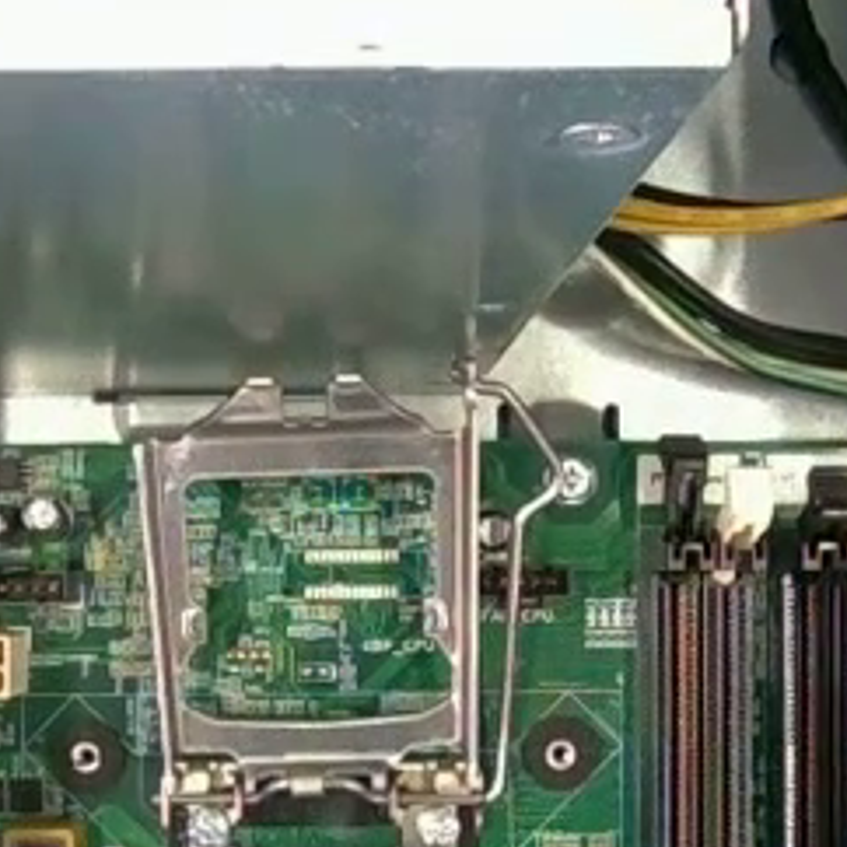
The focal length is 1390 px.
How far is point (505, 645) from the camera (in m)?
0.220
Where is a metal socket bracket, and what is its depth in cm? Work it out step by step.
Position in the image: (421, 754)
Opposite edges: (150, 600), (475, 586)
Size in the image = √((475 − 150)² + (600 − 586)²) = 325 px
Actual size ≈ 4.9 cm
Depth = focal length × actual size ÷ size in the image = 1390 × 4.9 ÷ 325 = 21.0 cm
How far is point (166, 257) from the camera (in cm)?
12.7
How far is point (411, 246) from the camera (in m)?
0.122
